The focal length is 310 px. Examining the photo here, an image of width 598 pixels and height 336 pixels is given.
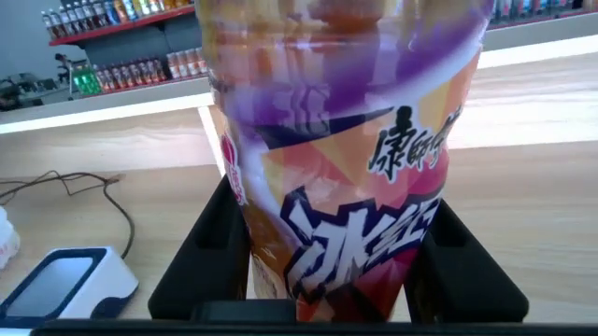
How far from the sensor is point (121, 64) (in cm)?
192.5

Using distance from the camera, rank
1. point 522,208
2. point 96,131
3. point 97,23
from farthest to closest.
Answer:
point 97,23
point 96,131
point 522,208

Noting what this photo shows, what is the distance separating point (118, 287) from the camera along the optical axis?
30.4cm

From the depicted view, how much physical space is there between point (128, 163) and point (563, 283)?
0.648m

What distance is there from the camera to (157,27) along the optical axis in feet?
6.355

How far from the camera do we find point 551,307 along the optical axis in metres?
0.261

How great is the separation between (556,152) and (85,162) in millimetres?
820

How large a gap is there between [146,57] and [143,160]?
186.6 centimetres

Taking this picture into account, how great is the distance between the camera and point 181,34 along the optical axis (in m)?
1.950

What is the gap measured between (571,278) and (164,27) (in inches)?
88.27

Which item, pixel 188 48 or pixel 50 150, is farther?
pixel 188 48

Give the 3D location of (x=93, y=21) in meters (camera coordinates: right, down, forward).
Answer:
(-1.264, -0.913, 1.844)

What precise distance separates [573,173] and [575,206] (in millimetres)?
74

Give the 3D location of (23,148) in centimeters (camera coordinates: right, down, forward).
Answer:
(-58.2, -4.6, 63.5)

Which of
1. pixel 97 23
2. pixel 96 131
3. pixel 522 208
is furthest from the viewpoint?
pixel 97 23

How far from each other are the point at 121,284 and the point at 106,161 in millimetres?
362

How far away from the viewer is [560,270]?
0.288m

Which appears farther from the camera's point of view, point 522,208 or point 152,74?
point 152,74

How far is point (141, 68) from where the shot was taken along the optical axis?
1925 millimetres

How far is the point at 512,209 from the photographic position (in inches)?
14.39

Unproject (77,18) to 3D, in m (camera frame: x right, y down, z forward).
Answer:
(-1.371, -0.938, 1.847)

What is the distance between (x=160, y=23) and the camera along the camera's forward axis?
6.324 feet

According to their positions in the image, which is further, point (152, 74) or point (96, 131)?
point (152, 74)
